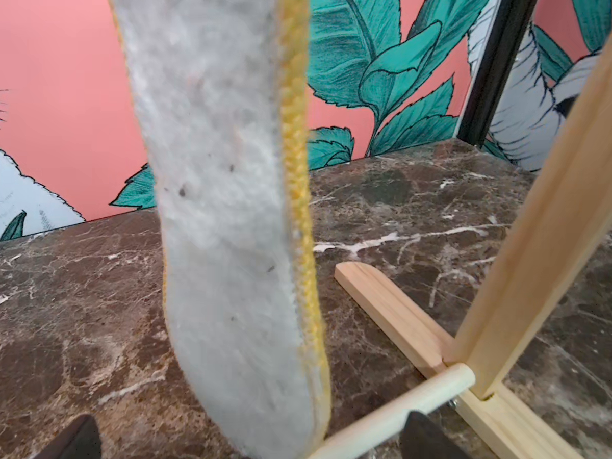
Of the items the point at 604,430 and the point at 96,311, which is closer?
the point at 604,430

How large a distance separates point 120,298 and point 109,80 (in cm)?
20.7

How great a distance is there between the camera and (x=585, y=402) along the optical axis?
0.238 meters

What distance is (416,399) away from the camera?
199mm

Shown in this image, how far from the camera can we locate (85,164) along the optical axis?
1.120 ft

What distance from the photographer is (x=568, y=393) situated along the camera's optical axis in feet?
0.792

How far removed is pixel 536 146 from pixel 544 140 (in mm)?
13

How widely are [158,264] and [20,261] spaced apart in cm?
13.1

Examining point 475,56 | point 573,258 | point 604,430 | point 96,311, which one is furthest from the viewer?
point 475,56

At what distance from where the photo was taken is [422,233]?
1.194 feet

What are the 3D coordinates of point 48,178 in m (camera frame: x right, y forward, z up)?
(-0.276, 0.328, 0.051)

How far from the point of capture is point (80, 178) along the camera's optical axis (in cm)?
34.5

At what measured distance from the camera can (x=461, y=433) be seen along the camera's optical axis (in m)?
0.213

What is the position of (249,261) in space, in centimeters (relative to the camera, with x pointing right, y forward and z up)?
(-1.5, 8.9, -0.8)

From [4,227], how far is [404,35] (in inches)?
20.76

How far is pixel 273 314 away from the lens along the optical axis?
9.6 cm

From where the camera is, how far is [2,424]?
175 millimetres

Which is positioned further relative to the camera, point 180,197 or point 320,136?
point 320,136

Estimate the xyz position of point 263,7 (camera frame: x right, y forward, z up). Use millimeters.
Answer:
(-7, 58, 35)

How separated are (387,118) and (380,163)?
87mm

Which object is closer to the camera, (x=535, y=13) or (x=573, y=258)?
(x=573, y=258)

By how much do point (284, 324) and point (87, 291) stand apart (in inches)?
9.59

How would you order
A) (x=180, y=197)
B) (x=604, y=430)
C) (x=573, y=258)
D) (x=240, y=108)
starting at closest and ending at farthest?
(x=240, y=108) → (x=180, y=197) → (x=573, y=258) → (x=604, y=430)
